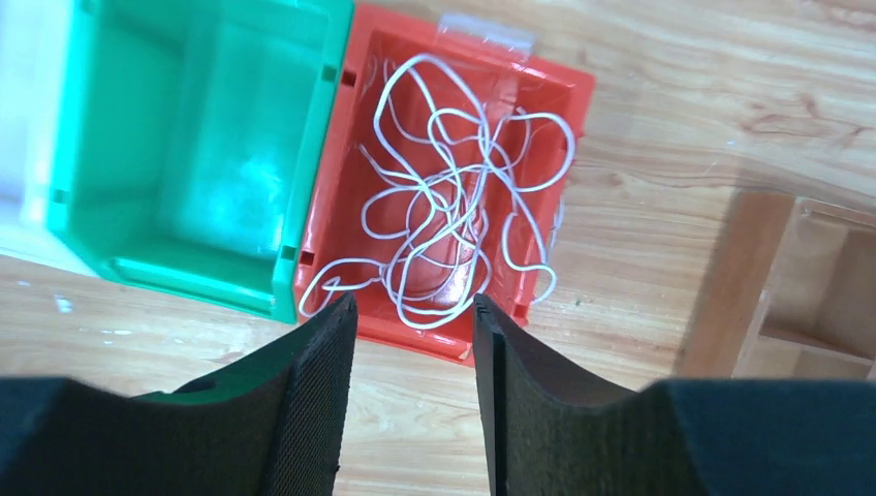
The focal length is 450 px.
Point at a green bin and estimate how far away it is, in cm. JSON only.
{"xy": [201, 76], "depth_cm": 27.6}
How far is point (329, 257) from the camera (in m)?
0.24
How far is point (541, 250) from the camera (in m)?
0.23
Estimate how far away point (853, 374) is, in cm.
28.9
